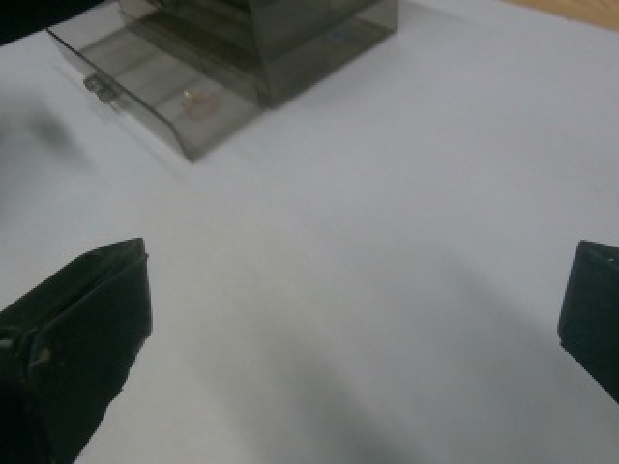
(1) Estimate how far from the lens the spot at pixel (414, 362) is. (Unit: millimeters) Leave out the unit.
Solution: 174
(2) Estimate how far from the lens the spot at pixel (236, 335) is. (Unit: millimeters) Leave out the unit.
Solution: 192
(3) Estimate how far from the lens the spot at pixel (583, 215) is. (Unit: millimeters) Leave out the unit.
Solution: 207
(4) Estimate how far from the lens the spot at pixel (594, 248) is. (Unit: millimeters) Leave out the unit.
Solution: 80
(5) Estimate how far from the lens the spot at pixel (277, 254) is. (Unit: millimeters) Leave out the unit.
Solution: 218
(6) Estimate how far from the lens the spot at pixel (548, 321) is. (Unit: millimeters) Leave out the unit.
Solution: 177
